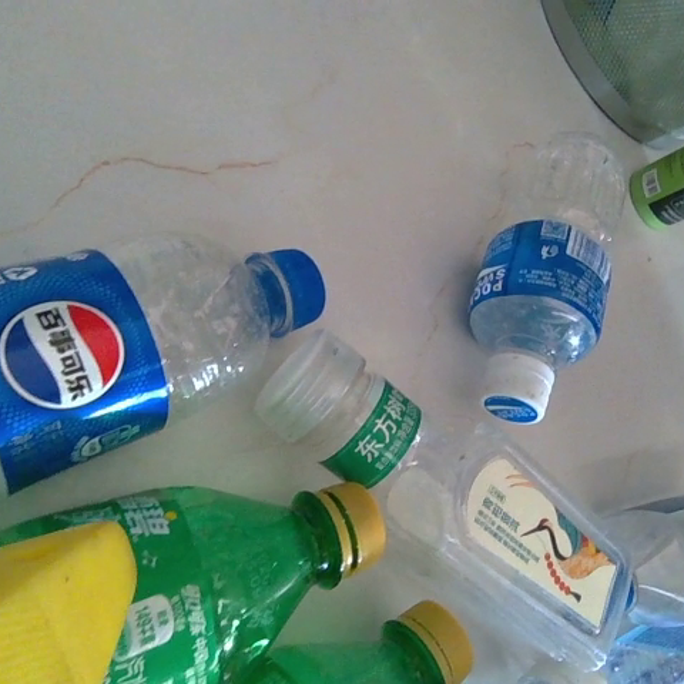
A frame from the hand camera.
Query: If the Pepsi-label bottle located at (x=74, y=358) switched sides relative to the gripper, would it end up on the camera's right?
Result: yes
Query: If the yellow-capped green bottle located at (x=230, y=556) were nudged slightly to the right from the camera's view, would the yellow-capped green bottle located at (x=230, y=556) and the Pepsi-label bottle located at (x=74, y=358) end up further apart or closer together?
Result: further apart
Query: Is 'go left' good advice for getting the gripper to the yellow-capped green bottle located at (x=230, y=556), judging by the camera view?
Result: yes
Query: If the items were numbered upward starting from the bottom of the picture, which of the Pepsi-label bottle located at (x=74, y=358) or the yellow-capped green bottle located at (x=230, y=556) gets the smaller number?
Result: the yellow-capped green bottle
